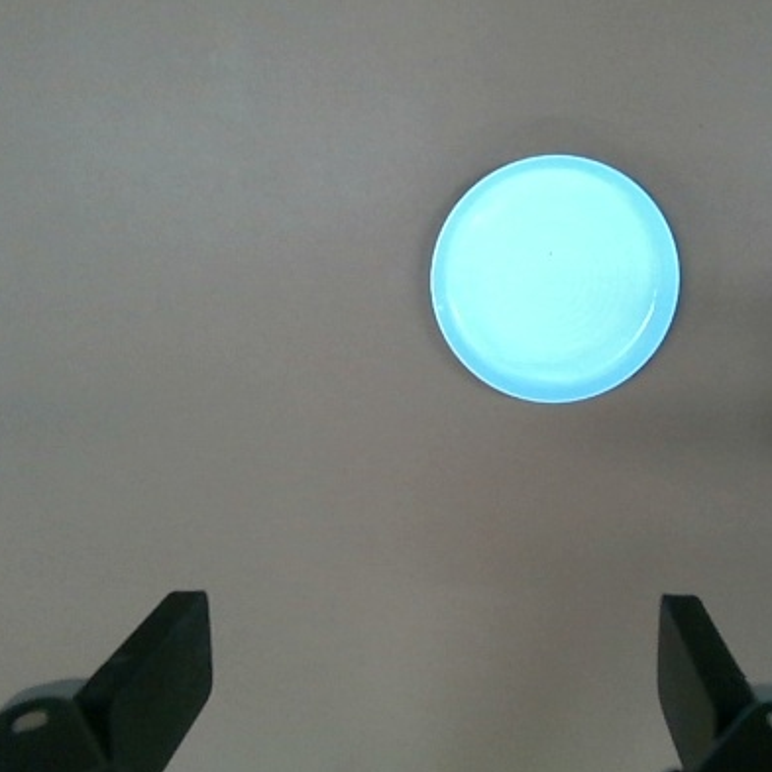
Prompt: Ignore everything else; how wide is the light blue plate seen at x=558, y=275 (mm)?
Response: My estimate is 188 millimeters.

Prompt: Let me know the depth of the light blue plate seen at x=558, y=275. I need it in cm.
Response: Roughly 58.6 centimeters from the viewpoint.

